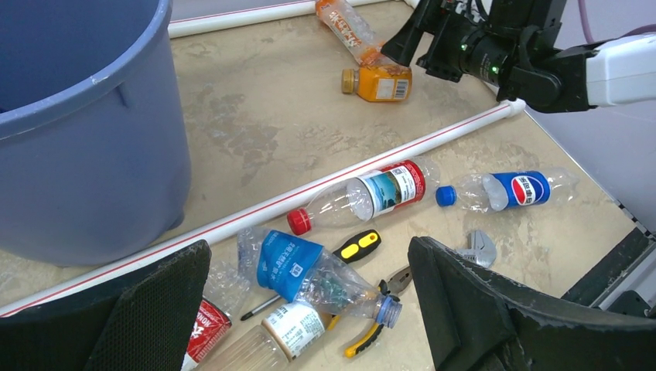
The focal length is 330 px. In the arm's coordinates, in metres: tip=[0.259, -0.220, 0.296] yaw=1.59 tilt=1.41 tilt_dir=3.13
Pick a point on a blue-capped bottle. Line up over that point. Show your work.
Blue-capped bottle: at (292, 267)
Going straight down, the gripper lands at: (282, 330)
Error right in the image ≈ 0.005 m
Error up in the image ≈ 0.065 m
Image right, in the arm's axes = (cos(yaw), sin(yaw)) = (cos(1.59), sin(1.59)) = (-0.019, 1.000)
Image up, in the arm's axes = (-sin(yaw), cos(yaw)) = (-1.000, -0.019)
Move = error right · image right + error up · image up = 0.005 · (-0.019, 1.000) + 0.065 · (-1.000, -0.019) = (-0.065, 0.004) m
Goal = tip + move = (0.259, -0.220) + (-0.065, 0.004) = (0.194, -0.216) m
Length of the move = √((-0.065)² + 0.004²) = 0.065 m
Lined up before moving (within 0.02 m)? 0.065 ≥ 0.02, so no
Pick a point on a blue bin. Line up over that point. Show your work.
Blue bin: at (97, 166)
Going straight down, the gripper lands at: (282, 330)
Error right in the image ≈ -0.142 m
Error up in the image ≈ 0.074 m
Image right, in the arm's axes = (cos(yaw), sin(yaw)) = (cos(1.59), sin(1.59)) = (-0.019, 1.000)
Image up, in the arm's axes = (-sin(yaw), cos(yaw)) = (-1.000, -0.019)
Move = error right · image right + error up · image up = -0.142 · (-0.019, 1.000) + 0.074 · (-1.000, -0.019) = (-0.071, -0.143) m
Goal = tip + move = (0.259, -0.220) + (-0.071, -0.143) = (0.188, -0.363) m
Length of the move = √((-0.071)² + (-0.143)²) = 0.160 m
Lined up before moving (within 0.02 m)? 0.160 ≥ 0.02, so no
